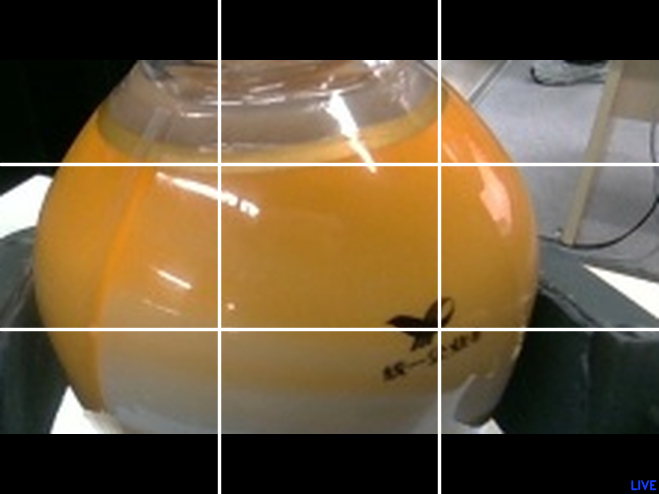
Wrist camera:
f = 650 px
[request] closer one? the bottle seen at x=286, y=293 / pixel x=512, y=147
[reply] bottle seen at x=286, y=293
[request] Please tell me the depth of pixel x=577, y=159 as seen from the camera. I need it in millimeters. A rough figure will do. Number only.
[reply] 1994
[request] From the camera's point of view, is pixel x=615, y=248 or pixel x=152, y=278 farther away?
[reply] pixel x=615, y=248
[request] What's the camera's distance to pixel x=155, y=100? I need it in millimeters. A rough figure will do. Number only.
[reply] 68
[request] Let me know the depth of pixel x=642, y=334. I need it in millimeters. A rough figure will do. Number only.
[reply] 78
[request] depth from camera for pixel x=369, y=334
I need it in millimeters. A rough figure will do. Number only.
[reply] 62
